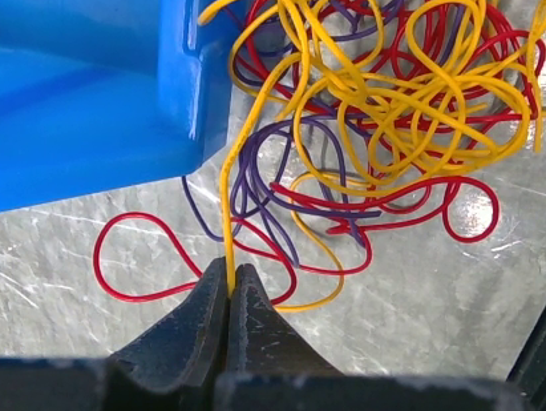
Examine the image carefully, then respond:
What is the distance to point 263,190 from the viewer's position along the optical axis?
0.228 m

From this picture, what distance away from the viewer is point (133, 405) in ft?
0.134

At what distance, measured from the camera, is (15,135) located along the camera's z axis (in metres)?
0.151

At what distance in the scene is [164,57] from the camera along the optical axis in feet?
0.519

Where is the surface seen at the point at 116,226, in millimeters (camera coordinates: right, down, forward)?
(-80, 11, 263)

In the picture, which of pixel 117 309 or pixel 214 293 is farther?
pixel 117 309

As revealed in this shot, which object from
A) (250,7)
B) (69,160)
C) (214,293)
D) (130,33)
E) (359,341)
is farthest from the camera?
(359,341)

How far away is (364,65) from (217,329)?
130 mm

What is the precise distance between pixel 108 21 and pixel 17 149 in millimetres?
97

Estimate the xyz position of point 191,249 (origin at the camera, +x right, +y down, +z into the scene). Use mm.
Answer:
(-40, 22, 256)

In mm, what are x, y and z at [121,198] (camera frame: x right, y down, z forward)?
(-75, -3, 255)

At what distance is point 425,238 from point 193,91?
0.117m

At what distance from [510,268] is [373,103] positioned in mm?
93

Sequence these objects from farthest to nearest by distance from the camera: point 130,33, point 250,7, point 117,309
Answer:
point 117,309 > point 130,33 > point 250,7

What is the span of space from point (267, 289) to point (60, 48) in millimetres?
145

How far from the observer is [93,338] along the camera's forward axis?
30.3cm

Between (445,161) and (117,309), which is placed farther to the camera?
(117,309)

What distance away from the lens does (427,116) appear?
0.180 m

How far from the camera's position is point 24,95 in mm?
182

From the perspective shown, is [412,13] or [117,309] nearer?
[412,13]

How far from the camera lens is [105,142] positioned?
15.3 centimetres

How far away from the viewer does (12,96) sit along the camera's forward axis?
0.179 m

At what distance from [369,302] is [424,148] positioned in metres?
0.086
